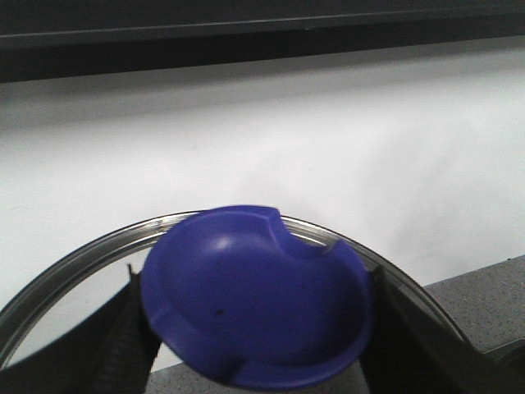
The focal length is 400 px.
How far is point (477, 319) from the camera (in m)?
0.454
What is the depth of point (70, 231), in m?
0.307
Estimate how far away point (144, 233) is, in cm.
18.8
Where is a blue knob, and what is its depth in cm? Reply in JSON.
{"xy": [263, 309], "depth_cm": 10.9}
